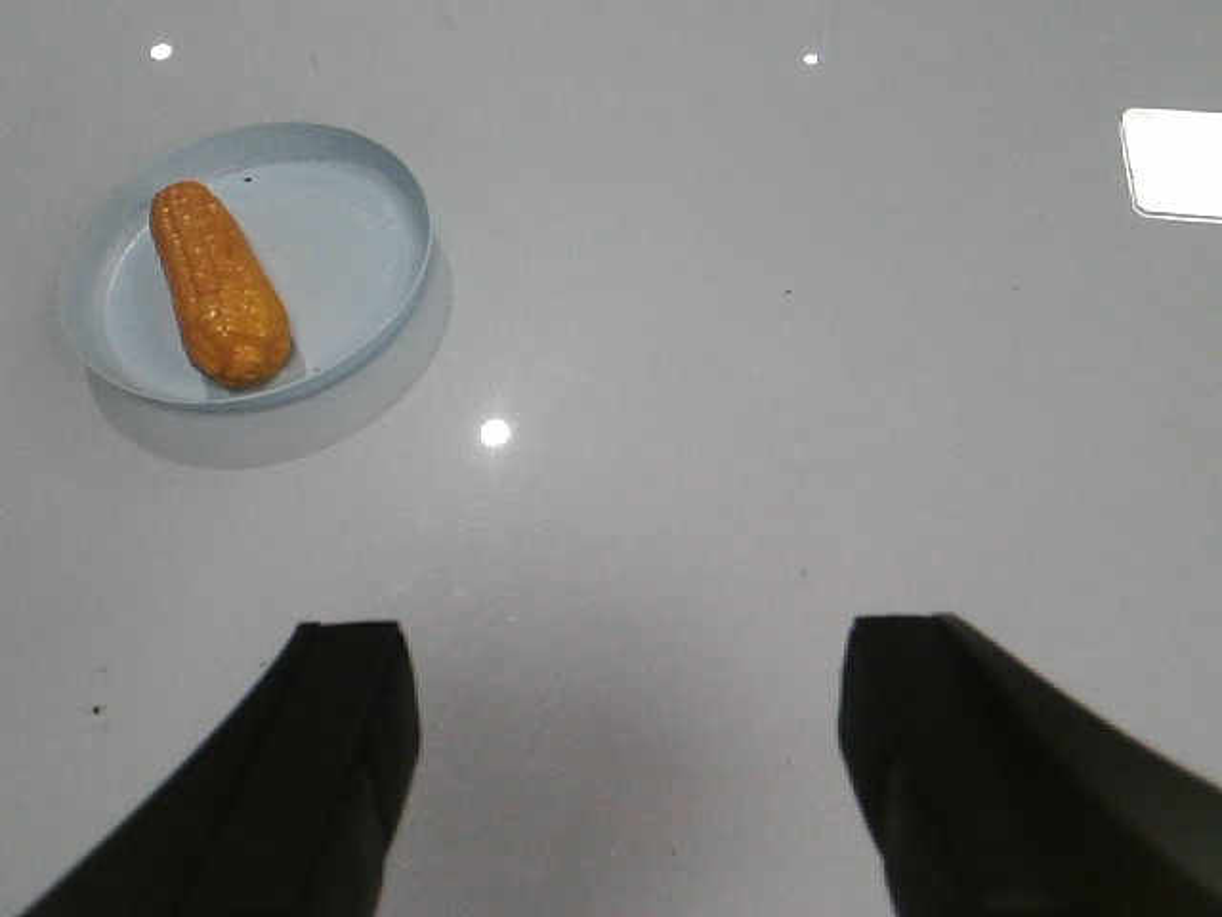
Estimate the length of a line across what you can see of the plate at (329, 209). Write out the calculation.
Physical span ≈ 18.3 cm
Edges: (72, 342), (423, 196)
Span in pixels = √((423 - 72)² + (342 - 196)²) = 380 px
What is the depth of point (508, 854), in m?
0.338
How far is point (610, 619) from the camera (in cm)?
38.1
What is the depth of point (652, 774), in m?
0.349
